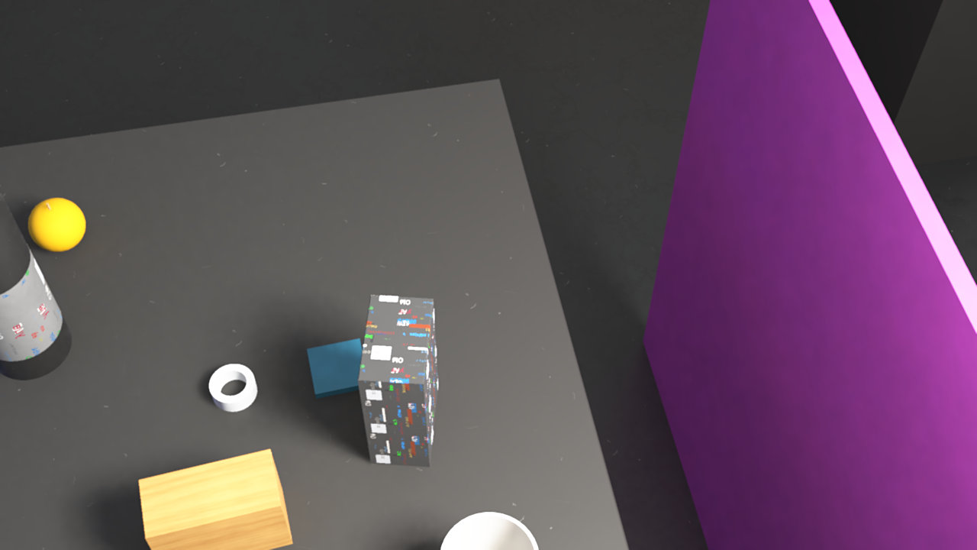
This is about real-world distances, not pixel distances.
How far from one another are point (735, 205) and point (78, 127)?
1519 mm

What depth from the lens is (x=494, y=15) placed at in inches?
108.40

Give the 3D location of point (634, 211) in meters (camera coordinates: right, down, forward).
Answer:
(0.289, -0.126, 2.431)

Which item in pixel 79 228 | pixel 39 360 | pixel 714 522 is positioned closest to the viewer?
pixel 39 360

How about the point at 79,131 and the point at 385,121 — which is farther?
the point at 79,131

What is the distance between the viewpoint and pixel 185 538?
3.819 ft

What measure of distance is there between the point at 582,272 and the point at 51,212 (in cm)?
115.8

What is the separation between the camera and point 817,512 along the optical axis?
1490 millimetres

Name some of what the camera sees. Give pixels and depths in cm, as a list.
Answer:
- tile (335,367): 134.5 cm
- block (217,506): 116.2 cm

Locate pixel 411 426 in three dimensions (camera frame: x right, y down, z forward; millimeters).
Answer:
(-77, 150, 1216)

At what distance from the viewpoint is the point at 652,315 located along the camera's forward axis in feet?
7.055

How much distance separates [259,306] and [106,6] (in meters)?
1.619

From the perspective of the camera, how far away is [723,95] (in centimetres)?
159.7

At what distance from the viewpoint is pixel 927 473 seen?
1.177m

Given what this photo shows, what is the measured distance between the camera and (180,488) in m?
1.173

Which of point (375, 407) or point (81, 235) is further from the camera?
point (81, 235)

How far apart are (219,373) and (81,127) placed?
4.608 ft

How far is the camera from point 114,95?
102.59 inches
